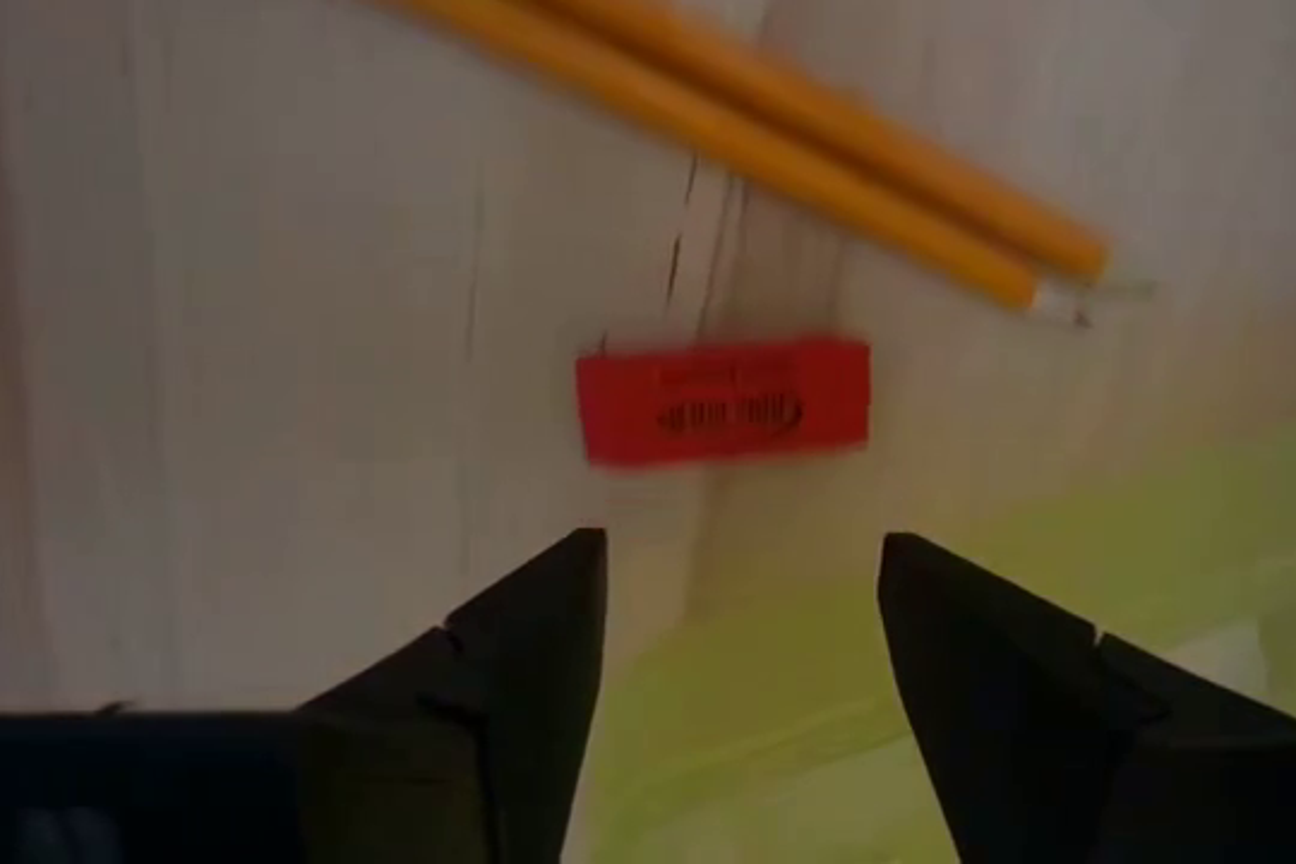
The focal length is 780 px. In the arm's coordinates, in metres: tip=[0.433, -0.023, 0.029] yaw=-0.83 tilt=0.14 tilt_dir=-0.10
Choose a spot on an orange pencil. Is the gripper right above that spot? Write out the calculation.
Orange pencil: pixel (814, 154)
Going straight down, the gripper lands at: (715, 478)
Error right in the picture: about 0.015 m
Error up in the picture: about 0.059 m
Picture right, in the arm's axes = (cos(yaw), sin(yaw)) = (cos(-0.83), sin(-0.83)) = (0.675, -0.738)
Picture up, in the arm's axes = (-sin(yaw), cos(yaw)) = (0.738, 0.675)
Move = error right * picture right + error up * picture up = 0.015 * (0.675, -0.738) + 0.059 * (0.738, 0.675) = (0.054, 0.029) m
Target = tip + move = (0.433, -0.023) + (0.054, 0.029) = (0.487, 0.006) m
Distance to move = sqrt(0.054^2 + 0.029^2) = 0.061 m
Lined up (within 0.02 m)? 0.061 >= 0.02, so no
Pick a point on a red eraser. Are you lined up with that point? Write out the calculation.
Red eraser: pixel (728, 399)
Going straight down, the gripper lands at: (715, 478)
Error right in the picture: about 0.001 m
Error up in the picture: about 0.018 m
Picture right, in the arm's axes = (cos(yaw), sin(yaw)) = (cos(-0.83), sin(-0.83)) = (0.675, -0.738)
Picture up, in the arm's axes = (-sin(yaw), cos(yaw)) = (0.738, 0.675)
Move = error right * picture right + error up * picture up = 0.001 * (0.675, -0.738) + 0.018 * (0.738, 0.675) = (0.014, 0.011) m
Target = tip + move = (0.433, -0.023) + (0.014, 0.011) = (0.447, -0.012) m
Distance to move = sqrt(0.014^2 + 0.011^2) = 0.018 m
Lined up (within 0.02 m)? 0.018 < 0.02, so yes
